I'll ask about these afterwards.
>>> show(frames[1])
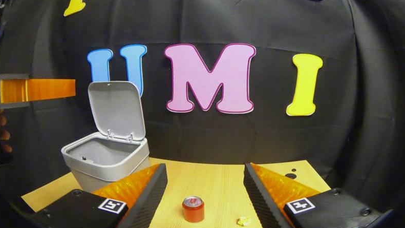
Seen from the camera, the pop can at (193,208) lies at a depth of 0.352 m.
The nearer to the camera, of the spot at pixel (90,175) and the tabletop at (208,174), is the spot at pixel (90,175).
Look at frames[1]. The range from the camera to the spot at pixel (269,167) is 0.717 m.
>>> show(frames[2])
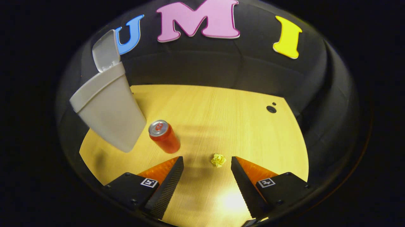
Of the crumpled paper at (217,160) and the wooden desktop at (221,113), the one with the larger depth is the wooden desktop.
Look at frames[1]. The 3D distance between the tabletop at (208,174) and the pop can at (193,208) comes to 0.333 m.
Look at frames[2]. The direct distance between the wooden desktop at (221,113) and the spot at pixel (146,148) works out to 0.311 m.
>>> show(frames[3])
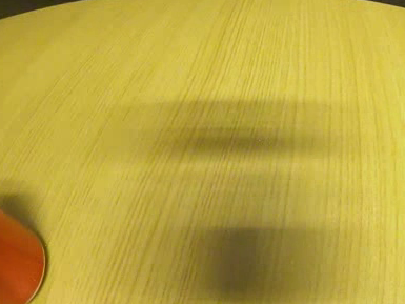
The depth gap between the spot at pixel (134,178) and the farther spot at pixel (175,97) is 0.045 m.
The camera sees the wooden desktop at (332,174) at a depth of 0.193 m.
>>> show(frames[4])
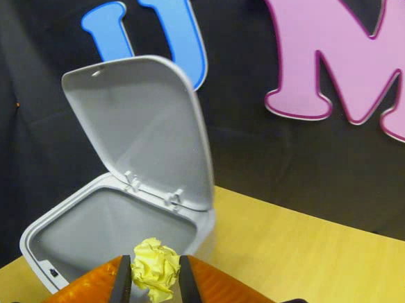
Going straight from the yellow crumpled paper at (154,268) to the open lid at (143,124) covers 0.143 m.
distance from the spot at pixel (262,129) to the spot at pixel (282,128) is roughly 0.040 m
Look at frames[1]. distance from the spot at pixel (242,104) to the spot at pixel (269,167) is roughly 0.395 m
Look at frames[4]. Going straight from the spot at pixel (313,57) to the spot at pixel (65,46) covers 0.529 m.
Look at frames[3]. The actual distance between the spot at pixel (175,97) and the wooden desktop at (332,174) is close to 0.129 m.
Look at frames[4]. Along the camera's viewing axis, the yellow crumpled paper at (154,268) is 0.118 m out.
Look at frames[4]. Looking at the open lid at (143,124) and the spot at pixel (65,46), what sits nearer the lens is the open lid at (143,124).
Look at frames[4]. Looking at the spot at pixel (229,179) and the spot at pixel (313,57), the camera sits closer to the spot at pixel (313,57).
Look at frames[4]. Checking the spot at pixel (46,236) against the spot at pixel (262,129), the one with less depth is the spot at pixel (46,236).
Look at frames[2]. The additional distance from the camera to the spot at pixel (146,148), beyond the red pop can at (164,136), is 0.070 m.
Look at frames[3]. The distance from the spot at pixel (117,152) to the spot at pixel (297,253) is 0.136 m.
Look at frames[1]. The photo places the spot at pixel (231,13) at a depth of 0.509 m.
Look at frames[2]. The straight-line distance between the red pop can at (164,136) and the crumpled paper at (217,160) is 0.153 m.
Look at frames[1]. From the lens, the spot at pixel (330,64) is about 0.540 m away.
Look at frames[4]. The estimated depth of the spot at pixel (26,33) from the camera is 0.350 m.
